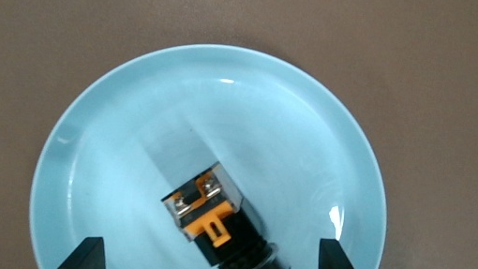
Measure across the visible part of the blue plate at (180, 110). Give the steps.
Real size ~ 18.3 cm
Edges: (32, 193), (383, 193)
Apparent size = 383 - 32 = 351 px
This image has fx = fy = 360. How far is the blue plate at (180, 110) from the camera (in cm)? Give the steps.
Depth = focal length * real size / apparent size = 360 * 18.3 / 351 = 18.8 cm
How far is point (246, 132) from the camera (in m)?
0.196
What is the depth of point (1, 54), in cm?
19.6
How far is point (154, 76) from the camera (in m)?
0.188
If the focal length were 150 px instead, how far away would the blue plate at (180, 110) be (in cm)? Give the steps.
Depth = focal length * real size / apparent size = 150 * 18.3 / 351 = 7.8 cm
